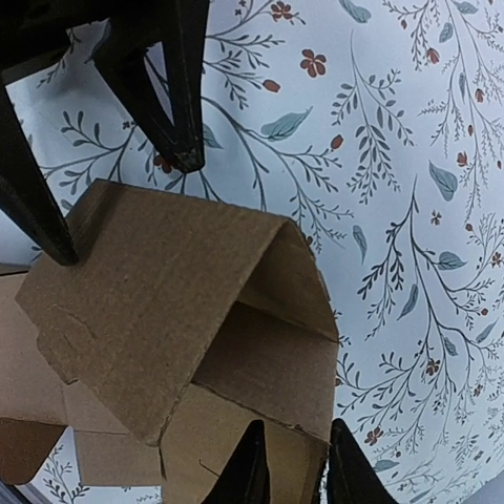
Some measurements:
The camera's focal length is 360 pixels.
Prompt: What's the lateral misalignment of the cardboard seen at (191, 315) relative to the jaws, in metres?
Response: Left: 0.024 m.

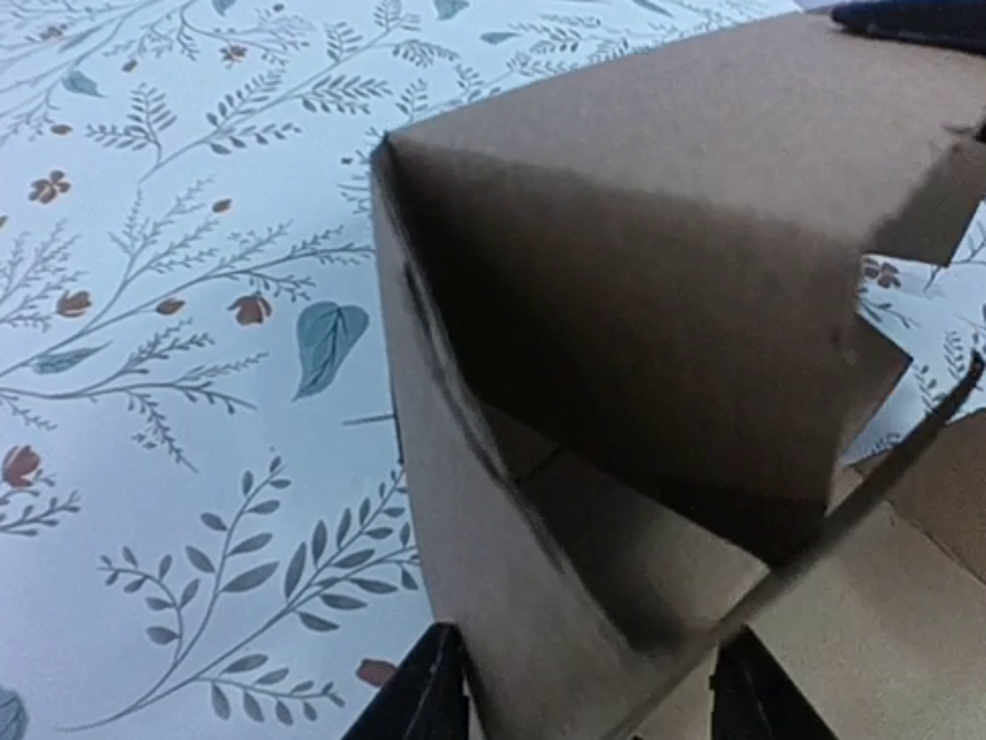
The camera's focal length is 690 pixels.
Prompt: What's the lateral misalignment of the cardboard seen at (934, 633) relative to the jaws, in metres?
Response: Right: 0.091 m.

